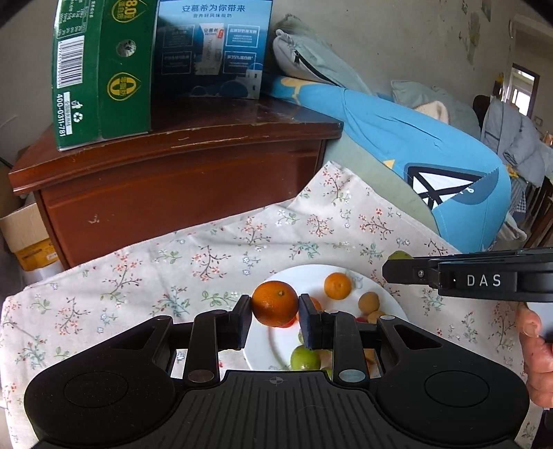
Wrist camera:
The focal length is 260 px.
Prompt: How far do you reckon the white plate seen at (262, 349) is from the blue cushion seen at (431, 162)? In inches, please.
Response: 12.5

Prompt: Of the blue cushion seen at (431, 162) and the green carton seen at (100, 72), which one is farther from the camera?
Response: blue cushion

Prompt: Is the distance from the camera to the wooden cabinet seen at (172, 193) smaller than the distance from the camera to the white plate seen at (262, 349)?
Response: No.

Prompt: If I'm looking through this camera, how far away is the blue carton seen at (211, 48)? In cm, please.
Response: 40.5

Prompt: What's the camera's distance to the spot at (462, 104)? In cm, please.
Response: 111.2

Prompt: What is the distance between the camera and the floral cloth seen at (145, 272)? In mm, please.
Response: 305

